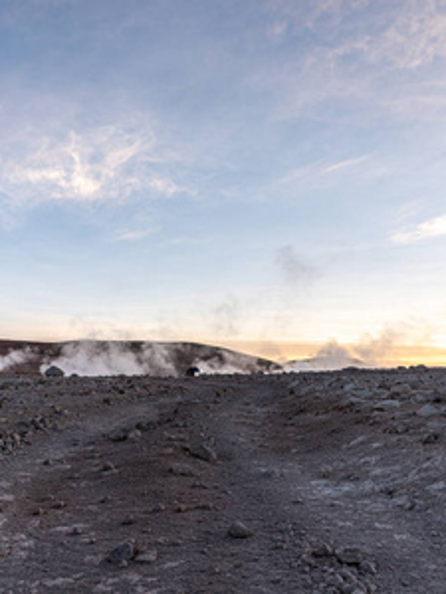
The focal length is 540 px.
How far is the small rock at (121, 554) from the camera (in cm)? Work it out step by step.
Edges: (107, 562), (134, 542)
Physical size ~ 38.9 cm
Size in the image = sqrt((134 - 107)**2 + (562 - 542)**2) = 34 px
Depth = focal length * physical size / size in the image = 540 * 38.9 / 34 = 617.8 cm
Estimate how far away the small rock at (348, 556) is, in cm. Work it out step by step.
Edges: (335, 555), (365, 557)
Physical size ~ 33.5 cm
Size in the image = sqrt((365 - 335)**2 + (557 - 555)**2) = 30 px
Depth = focal length * physical size / size in the image = 540 * 33.5 / 30 = 603.0 cm
